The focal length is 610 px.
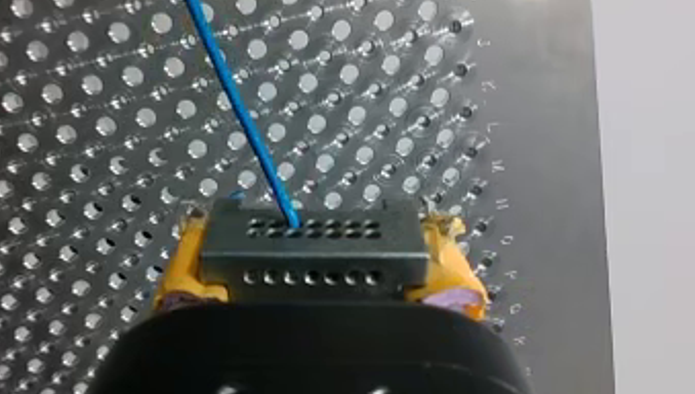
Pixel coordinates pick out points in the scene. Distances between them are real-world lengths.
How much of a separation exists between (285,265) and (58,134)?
8.76 inches

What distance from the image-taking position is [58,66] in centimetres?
28.2

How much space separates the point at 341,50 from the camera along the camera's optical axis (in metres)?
0.29

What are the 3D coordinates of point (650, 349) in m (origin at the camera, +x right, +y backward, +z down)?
(0.172, -0.360, 0.087)

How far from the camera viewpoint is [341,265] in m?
0.12

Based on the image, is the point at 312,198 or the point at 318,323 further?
the point at 312,198

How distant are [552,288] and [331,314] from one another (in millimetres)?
269

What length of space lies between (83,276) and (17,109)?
0.296ft

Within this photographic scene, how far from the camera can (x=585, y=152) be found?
1.008 feet

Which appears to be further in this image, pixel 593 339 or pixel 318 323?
pixel 593 339

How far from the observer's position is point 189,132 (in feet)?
0.97

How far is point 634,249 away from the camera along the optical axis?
0.34m

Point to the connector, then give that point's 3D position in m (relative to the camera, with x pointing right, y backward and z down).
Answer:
[312,243], at (-0.007, -0.119, 0.009)

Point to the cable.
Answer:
[232, 93]

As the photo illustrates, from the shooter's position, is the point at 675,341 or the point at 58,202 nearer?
the point at 58,202

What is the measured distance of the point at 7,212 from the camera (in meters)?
0.30

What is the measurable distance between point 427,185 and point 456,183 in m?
0.01

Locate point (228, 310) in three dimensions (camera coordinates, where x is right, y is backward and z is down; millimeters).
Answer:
(-17, -86, 16)

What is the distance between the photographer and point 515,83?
29.5 cm

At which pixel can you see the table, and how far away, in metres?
[33,154], 0.294 metres
